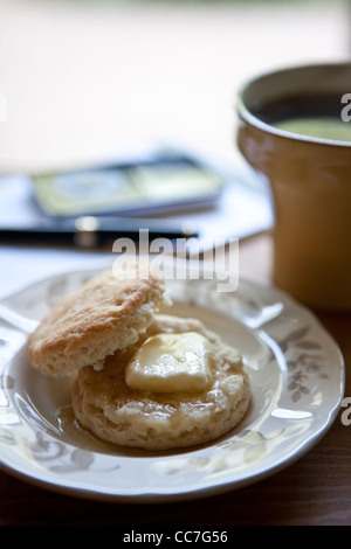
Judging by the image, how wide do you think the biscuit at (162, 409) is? Roughly 0.066 m.
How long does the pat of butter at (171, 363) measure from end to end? 0.033 m.
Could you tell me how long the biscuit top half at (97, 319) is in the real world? Estimated 0.061 m.
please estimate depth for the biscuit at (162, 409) I'd estimate 0.378 m.
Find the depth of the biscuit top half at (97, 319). The camera is 0.387 m from the biscuit top half at (97, 319).
